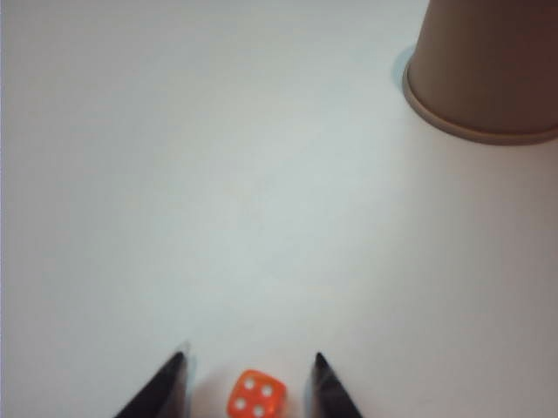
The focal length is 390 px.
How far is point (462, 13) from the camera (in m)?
0.13
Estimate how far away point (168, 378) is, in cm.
8.4
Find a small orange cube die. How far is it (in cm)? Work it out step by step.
Location: (258, 395)
Opposite edges: (231, 394), (285, 394)
Size in pixels = 285 - 231 = 54 px
Physical size ≈ 1.3 cm
Depth = focal length × physical size / size in pixels = 390 × 1.3 / 54 = 9.4 cm
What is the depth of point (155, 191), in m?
0.15
